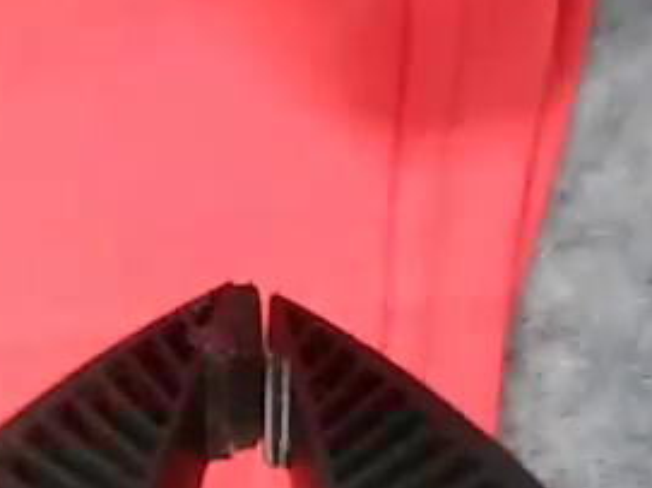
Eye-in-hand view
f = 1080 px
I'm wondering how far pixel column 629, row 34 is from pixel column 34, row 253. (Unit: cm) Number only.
9.1
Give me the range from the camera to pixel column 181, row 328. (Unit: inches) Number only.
4.9
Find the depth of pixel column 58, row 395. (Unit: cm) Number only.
10.9
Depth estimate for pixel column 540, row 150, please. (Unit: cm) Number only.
14.8
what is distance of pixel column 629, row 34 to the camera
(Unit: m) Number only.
0.140
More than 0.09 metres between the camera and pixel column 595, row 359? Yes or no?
Yes.
